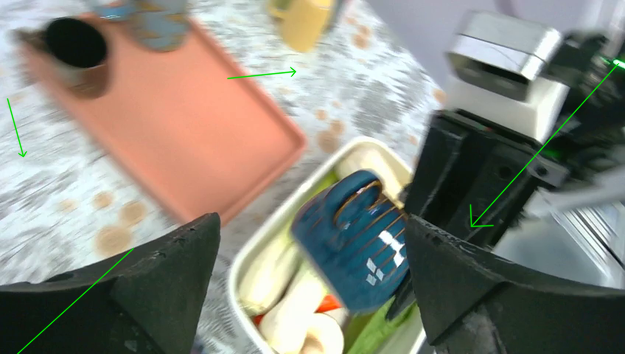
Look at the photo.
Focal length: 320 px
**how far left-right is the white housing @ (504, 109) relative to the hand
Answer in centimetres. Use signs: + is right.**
+10.8

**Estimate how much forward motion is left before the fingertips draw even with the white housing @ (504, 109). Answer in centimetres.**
6.1

